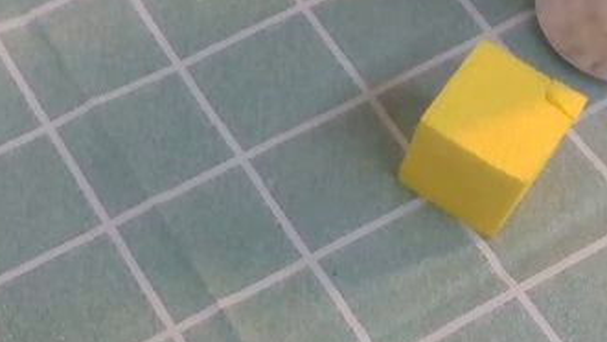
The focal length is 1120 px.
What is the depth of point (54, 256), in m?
0.334
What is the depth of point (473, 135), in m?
0.315
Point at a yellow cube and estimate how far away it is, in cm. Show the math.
Position in the image: (488, 133)
Endpoints: (439, 206), (533, 69)
Size in pixels = sqrt((533 - 439)^2 + (206 - 69)^2) = 166 px
Real size ≈ 4.7 cm
Distance from the camera = focal length * real size / size in pixels = 1120 * 4.7 / 166 = 31.7 cm
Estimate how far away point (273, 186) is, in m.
0.347
